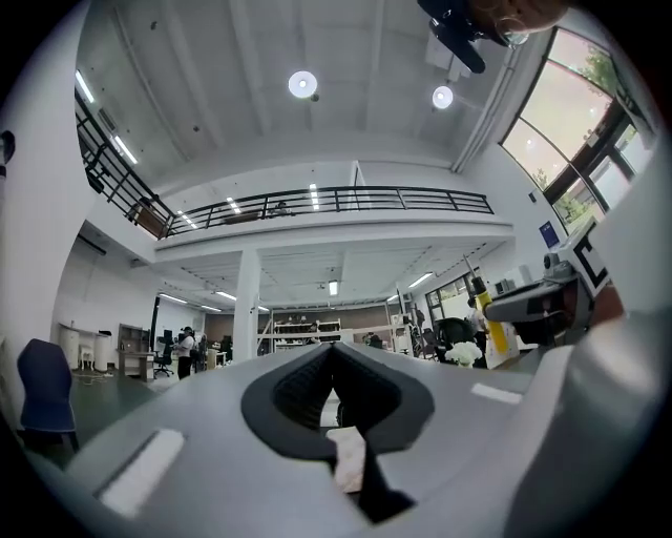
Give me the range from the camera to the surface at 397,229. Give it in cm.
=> That's 231.4 centimeters.
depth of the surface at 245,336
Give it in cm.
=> Roughly 169.3 centimeters from the viewpoint.
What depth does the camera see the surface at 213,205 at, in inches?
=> Its depth is about 109.7 inches.
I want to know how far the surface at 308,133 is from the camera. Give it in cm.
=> That's 370.7 centimeters.
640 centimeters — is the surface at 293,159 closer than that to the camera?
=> Yes.
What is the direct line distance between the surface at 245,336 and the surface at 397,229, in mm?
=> Roughly 2571 millimeters in a straight line.
